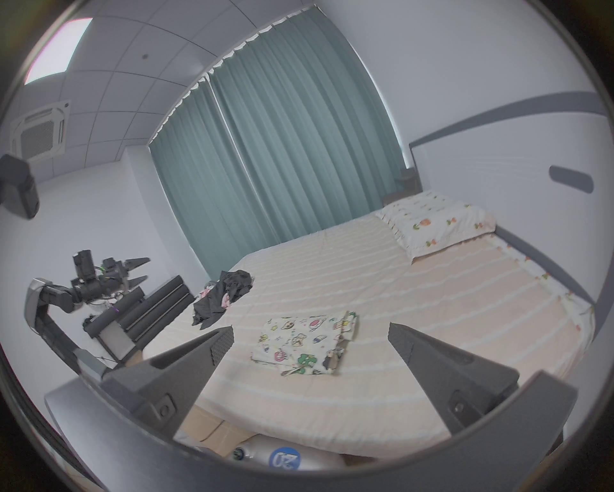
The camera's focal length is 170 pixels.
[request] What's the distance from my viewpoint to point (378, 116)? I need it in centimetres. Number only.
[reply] 126.5
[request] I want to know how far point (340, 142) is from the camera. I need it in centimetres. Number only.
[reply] 146.3
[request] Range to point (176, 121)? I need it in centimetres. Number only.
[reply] 169.3
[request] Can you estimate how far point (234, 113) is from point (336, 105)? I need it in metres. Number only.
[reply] 1.177
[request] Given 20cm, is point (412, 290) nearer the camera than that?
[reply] No.
